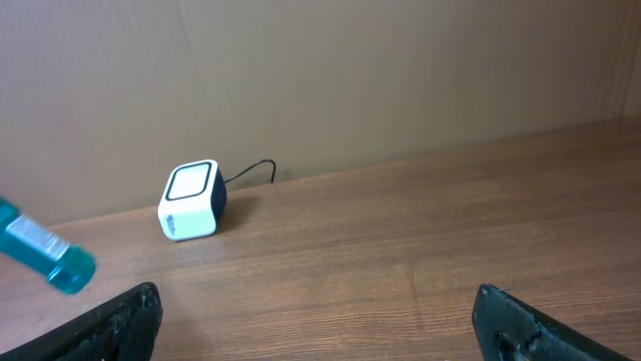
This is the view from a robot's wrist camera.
Is the gripper currently to the right of the green-lidded jar, so that it must move left? Reply YES or NO. -> YES
From the camera, how far is the green-lidded jar? -> 12 inches
